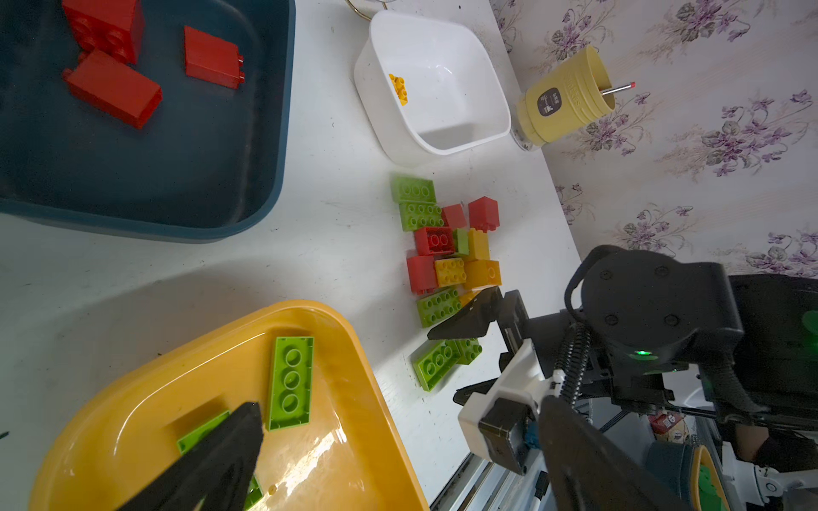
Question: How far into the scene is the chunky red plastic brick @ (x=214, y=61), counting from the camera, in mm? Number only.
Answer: 243

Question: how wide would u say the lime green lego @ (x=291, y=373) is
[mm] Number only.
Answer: 31

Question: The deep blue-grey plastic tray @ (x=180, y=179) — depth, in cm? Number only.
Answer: 22.4

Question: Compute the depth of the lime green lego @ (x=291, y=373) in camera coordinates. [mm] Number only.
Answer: 235

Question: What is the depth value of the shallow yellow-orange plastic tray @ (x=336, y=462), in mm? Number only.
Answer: 250

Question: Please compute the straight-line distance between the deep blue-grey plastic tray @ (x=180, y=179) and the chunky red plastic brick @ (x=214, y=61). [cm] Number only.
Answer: 10.1

